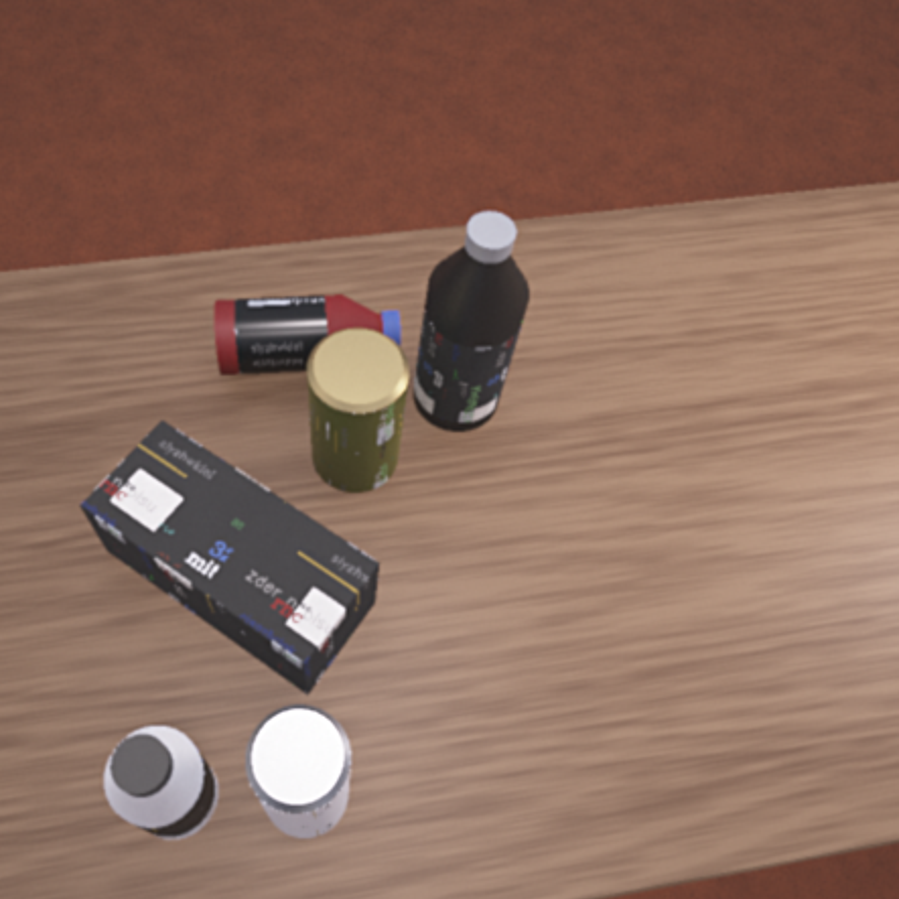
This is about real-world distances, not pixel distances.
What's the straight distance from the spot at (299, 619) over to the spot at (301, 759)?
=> Approximately 0.11 m.
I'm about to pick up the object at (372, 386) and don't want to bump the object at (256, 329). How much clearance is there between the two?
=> Approximately 0.03 m.
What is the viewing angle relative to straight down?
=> Approximately 30 deg.
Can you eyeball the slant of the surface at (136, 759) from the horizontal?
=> Approximately 0 deg.
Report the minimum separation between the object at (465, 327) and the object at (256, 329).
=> Approximately 0.02 m.
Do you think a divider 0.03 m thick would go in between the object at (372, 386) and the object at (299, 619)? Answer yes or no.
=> Yes.
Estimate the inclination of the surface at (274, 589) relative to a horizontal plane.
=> Approximately 0 deg.
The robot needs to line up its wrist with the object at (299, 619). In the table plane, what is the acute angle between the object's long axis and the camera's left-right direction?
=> Approximately 32 deg.
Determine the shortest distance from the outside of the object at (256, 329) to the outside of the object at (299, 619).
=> Approximately 0.08 m.
